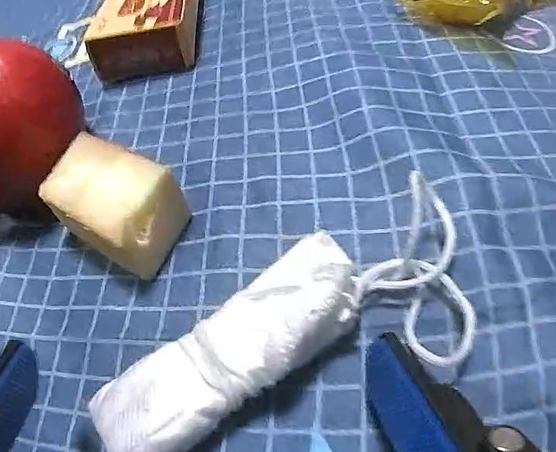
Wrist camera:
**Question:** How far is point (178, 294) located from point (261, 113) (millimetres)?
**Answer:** about 85 millimetres

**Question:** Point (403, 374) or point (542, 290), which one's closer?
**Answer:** point (403, 374)

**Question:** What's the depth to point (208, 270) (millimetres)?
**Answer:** about 152 millimetres

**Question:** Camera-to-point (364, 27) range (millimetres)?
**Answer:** about 214 millimetres

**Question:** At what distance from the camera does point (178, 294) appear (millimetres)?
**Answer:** about 149 millimetres

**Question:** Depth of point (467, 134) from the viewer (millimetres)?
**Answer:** about 163 millimetres

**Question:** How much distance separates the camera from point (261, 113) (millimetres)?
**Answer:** about 191 millimetres

